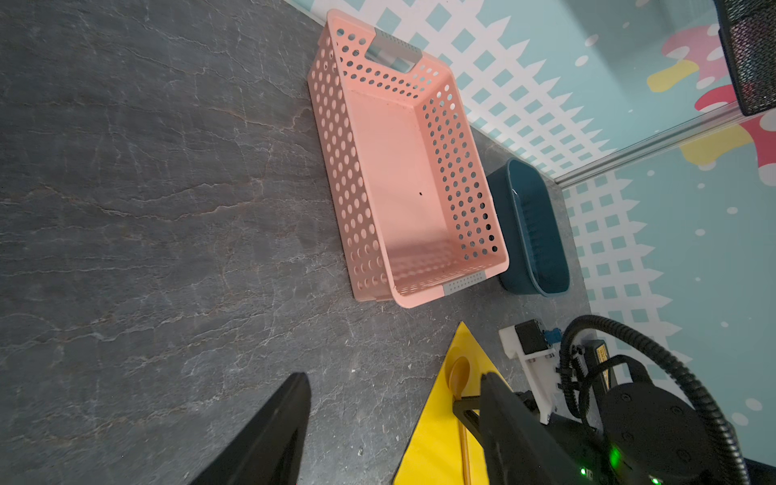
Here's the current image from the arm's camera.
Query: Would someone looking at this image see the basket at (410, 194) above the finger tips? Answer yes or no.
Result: Yes.
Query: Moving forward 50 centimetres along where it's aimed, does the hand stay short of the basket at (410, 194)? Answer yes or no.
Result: No.
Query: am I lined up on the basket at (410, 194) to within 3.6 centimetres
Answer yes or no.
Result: No.
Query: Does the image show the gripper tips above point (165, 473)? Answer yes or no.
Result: Yes.
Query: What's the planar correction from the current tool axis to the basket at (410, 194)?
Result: 3.1 centimetres right and 4.3 centimetres down.
